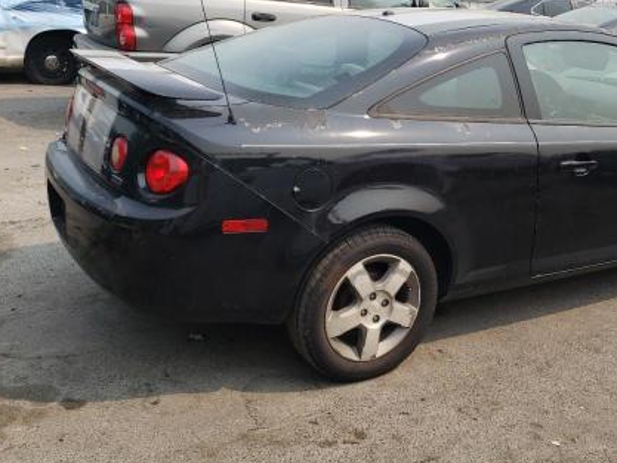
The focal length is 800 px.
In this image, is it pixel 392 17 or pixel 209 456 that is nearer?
pixel 209 456

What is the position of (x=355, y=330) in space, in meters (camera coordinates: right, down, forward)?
(0.20, 0.42, 3.43)

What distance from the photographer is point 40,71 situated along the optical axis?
10264 mm

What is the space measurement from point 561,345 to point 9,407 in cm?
250

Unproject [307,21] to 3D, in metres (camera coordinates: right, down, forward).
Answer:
(-0.01, -1.15, 4.37)

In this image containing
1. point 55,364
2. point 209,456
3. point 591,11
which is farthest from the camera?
point 591,11

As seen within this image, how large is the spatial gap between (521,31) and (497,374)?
1.65m

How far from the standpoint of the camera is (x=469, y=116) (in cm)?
358

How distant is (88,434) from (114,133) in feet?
3.84

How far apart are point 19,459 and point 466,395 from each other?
175 cm

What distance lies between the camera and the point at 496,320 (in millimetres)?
4184

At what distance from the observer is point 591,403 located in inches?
134

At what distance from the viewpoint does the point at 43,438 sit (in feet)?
9.90

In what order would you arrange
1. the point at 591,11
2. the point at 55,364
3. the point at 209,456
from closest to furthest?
the point at 209,456, the point at 55,364, the point at 591,11

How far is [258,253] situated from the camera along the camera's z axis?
10.3ft

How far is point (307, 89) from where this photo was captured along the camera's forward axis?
136 inches

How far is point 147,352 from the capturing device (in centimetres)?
365

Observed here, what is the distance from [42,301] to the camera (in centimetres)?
412

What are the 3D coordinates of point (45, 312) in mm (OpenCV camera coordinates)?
(-1260, 387, 3989)

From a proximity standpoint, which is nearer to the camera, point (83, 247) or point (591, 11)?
point (83, 247)

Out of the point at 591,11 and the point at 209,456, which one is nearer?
the point at 209,456

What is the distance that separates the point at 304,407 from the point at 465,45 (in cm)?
177

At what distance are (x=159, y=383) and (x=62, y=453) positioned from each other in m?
0.55
